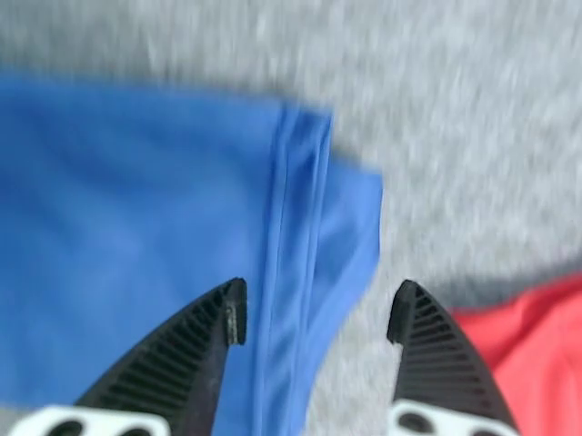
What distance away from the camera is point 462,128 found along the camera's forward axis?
17.9 cm

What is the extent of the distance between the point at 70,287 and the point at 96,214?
35mm

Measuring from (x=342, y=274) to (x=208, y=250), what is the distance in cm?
5.9

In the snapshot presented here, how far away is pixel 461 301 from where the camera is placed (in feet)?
0.628

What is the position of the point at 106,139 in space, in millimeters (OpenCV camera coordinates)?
(-73, -30, 171)

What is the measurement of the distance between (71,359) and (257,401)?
8.6 centimetres

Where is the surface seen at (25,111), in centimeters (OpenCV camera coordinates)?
(-10.5, -4.1, 16.8)

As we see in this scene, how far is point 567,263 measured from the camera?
19.0cm

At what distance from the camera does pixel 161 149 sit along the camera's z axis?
17.3 centimetres

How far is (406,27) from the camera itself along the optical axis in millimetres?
171

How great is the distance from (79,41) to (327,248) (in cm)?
13.2

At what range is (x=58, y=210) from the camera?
17.6 centimetres

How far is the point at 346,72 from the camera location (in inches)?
6.81

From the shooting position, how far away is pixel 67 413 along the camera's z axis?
0.233 ft

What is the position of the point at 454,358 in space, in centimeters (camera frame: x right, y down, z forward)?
(3.7, 3.2, 9.1)

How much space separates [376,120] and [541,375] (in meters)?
0.129

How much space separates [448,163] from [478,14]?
0.201 ft

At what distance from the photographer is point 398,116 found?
0.580ft
